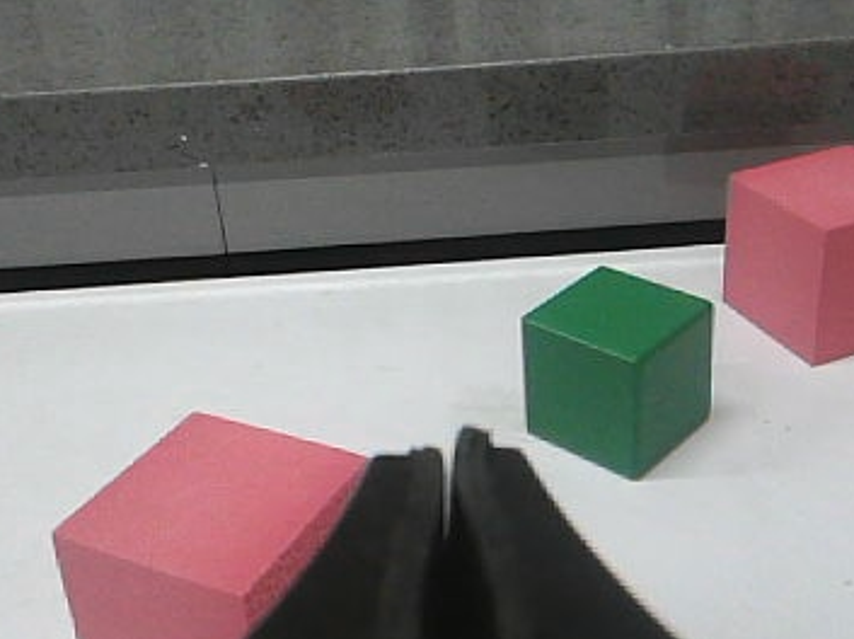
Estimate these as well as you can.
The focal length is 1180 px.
Operator: Suppose the camera were aimed squarely at the pink cube near <206, 550>. Which way, left or right, should it pan to center the green cube near <618, 371>?
Robot: right
Operator: Is a rightward move in the image the correct choice for getting from the green cube near <618, 371> to the pink cube near <206, 550>?
Robot: no
